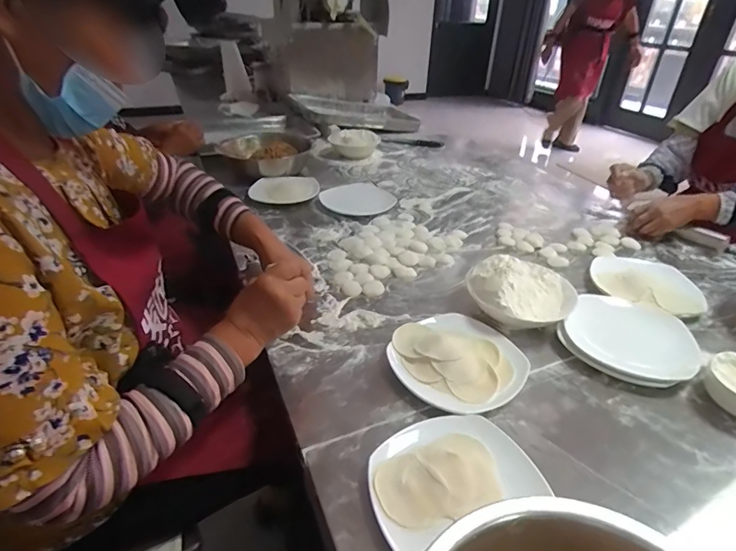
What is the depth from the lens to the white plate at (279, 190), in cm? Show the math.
Edge pixels: (248, 193), (320, 189)
Real size across the view ≈ 19.0 cm
Apparent size = √((320 - 248)² + (193 - 189)²) = 72 px
Focal length ≈ 440 px
Depth = focal length × real size / apparent size = 440 × 19.0 / 72 = 116.1 cm
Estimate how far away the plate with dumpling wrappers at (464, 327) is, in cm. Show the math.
Edge pixels: (388, 364), (530, 364)
Real size across the view ≈ 20.3 cm
Apparent size = 530 - 388 = 142 px
Depth = focal length × real size / apparent size = 440 × 20.3 / 142 = 62.9 cm
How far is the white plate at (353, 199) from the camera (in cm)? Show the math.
Edge pixels: (318, 199), (397, 199)
Real size across the view ≈ 20.3 cm
Apparent size = 397 - 318 = 79 px
Depth = focal length × real size / apparent size = 440 × 20.3 / 79 = 113.1 cm
